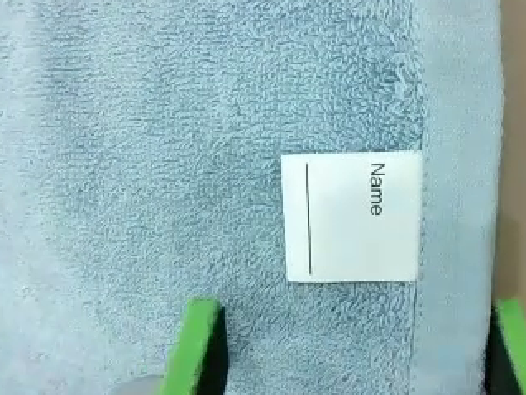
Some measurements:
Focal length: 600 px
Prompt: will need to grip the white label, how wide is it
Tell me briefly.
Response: Approximately 1.3 inches.

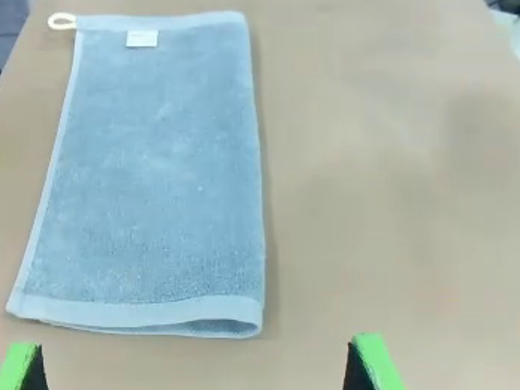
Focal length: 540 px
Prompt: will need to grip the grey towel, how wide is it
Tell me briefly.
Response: Approximately 7.1 inches.

